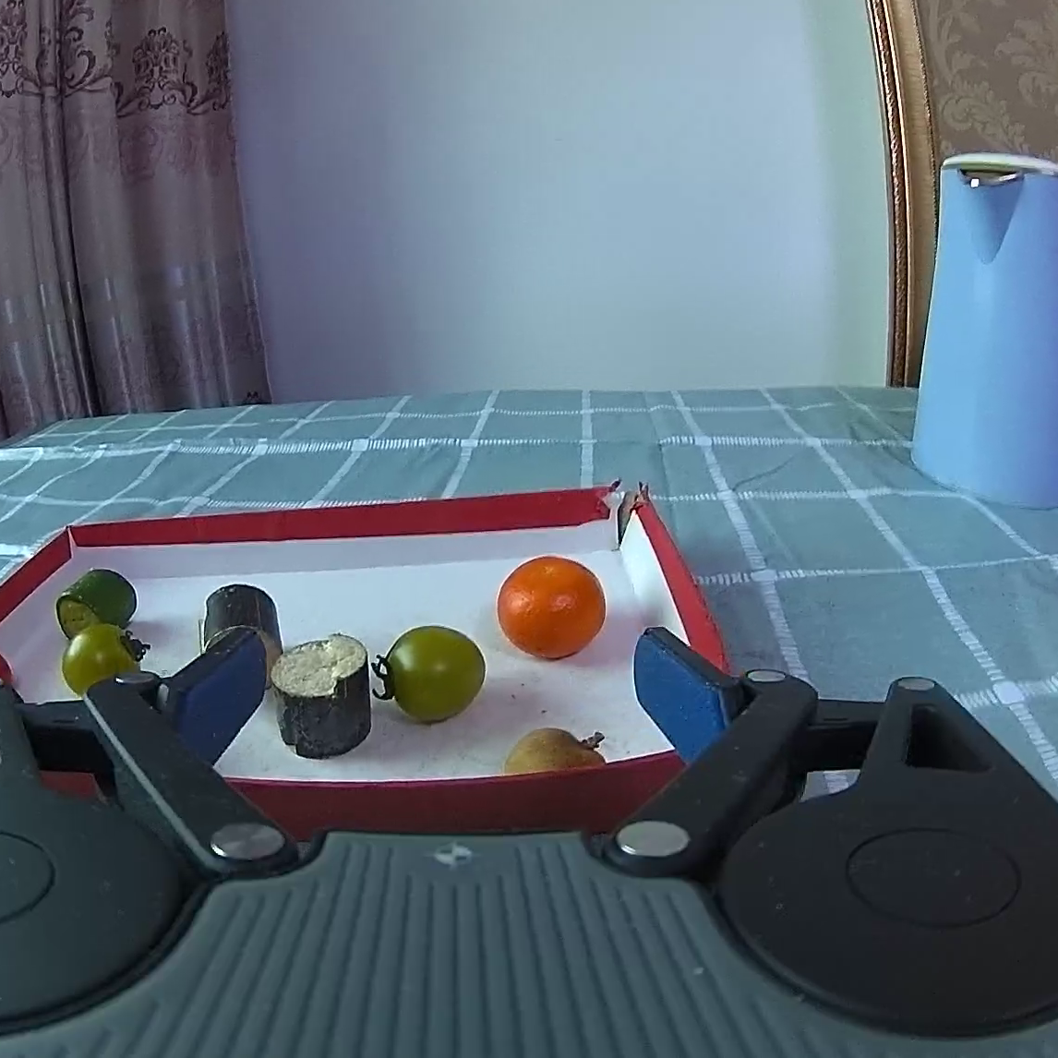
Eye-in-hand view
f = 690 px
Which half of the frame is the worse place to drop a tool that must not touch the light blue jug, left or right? Right.
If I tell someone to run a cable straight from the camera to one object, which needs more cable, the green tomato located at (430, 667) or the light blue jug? The light blue jug.
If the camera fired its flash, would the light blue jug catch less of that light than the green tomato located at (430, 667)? Yes.
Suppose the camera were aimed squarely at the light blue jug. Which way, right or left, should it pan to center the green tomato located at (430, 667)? Left.
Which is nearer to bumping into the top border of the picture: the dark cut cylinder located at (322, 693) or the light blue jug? The light blue jug.
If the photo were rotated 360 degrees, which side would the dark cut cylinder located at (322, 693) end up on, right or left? Left.
